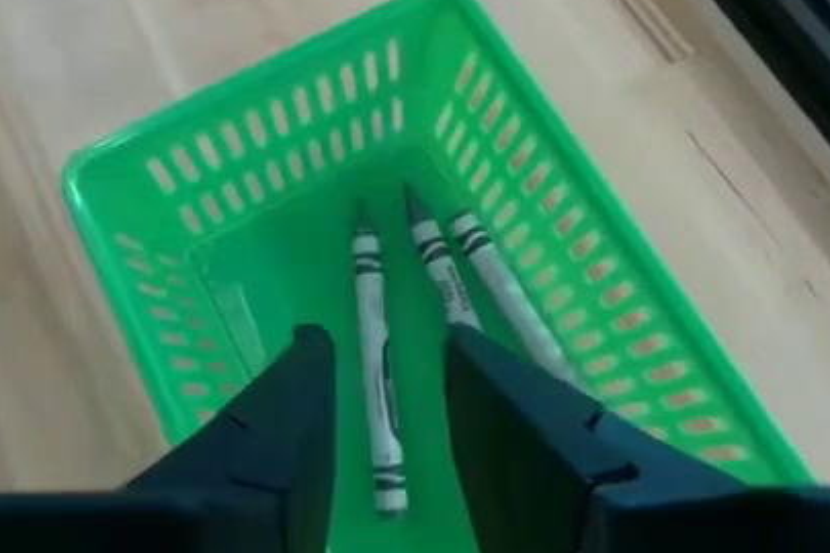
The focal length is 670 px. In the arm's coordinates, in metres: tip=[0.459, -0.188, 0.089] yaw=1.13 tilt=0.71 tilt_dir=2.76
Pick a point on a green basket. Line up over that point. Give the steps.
Green basket: pixel (285, 201)
Going straight down, the gripper lands at: (391, 404)
Error right in the picture ≈ -0.031 m
Error up in the picture ≈ 0.063 m
Picture right, in the arm's axes = (cos(yaw), sin(yaw)) = (cos(1.13), sin(1.13)) = (0.427, 0.904)
Picture up, in the arm's axes = (-sin(yaw), cos(yaw)) = (-0.904, 0.427)
Move = error right * picture right + error up * picture up = -0.031 * (0.427, 0.904) + 0.063 * (-0.904, 0.427) = (-0.070, -0.001) m
Target = tip + move = (0.459, -0.188) + (-0.070, -0.001) = (0.389, -0.189) m
Distance to move = sqrt((-0.070)^2 + (-0.001)^2) = 0.070 m
Lined up before moving (within 0.02 m)? 0.070 >= 0.02, so no
